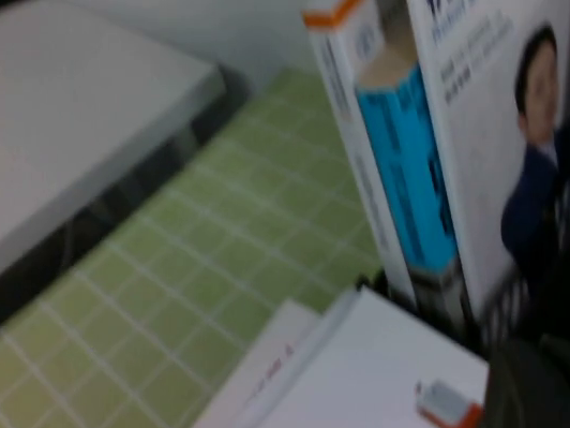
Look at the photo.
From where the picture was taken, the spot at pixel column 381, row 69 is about 28 centimeters away.
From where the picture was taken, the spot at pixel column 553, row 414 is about 9 centimeters away.
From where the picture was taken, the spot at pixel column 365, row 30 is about 27 centimeters away.
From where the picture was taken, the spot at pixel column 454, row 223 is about 34 centimeters away.
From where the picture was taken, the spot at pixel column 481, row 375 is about 32 centimeters away.
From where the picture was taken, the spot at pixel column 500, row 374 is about 11 centimeters away.
